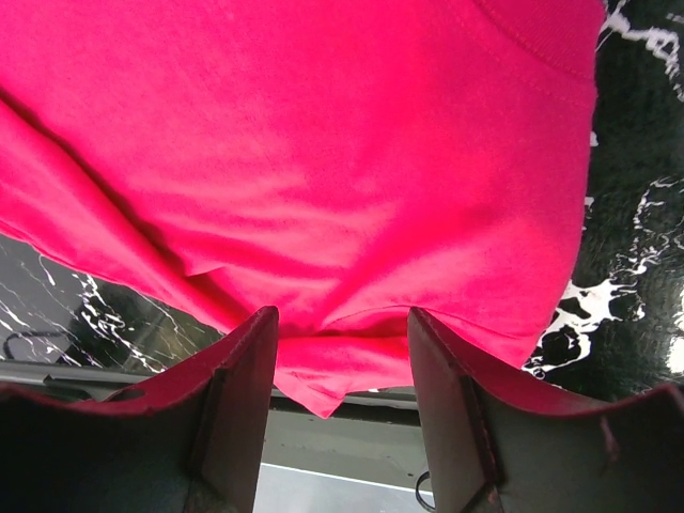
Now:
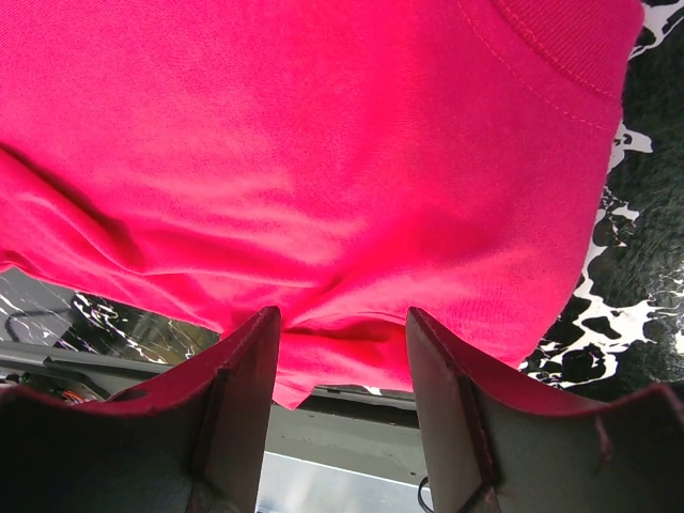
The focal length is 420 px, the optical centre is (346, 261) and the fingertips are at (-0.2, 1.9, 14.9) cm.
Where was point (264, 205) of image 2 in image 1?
[284, 203]
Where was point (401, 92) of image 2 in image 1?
[408, 89]
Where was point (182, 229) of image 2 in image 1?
[207, 233]
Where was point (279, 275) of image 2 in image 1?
[300, 272]
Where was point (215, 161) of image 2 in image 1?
[239, 165]
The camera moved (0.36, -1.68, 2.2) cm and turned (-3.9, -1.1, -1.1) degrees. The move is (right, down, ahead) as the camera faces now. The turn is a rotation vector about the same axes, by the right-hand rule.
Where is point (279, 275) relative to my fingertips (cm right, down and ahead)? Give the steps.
In image 1: (300, 272)
Lens distortion: small
Corrected for the turn = (300, 272) rotated by (3.9, 1.1, 1.1) degrees = (308, 243)
Parallax in y = 243 − 275 = -32 px
Pixels from centre = 243 − 261 = -18 px
Depth = (focal length × move down − pixels from centre × move ahead) / parallax = (420 × (-1.68) − (-18) × 2.2) / (-32) = (-705.6 − (-39.6)) / (-32) = -666 / (-32) = 20.8 cm
Right of the camera = (x − centre x) × depth / focal length = (279 − 346) × 20.8 / 420 = -3.3 cm
Down from the camera = (y − centre y) × depth / focal length = (275 − 261) × 20.8 / 420 = 0.7 cm
Offset = (right, down, depth) − fingertips = (-3.3, 0.7, 20.8) − (-0.2, 1.9, 14.9) = (-3.1, -1.2, 5.9) cm
Between the fingers? no
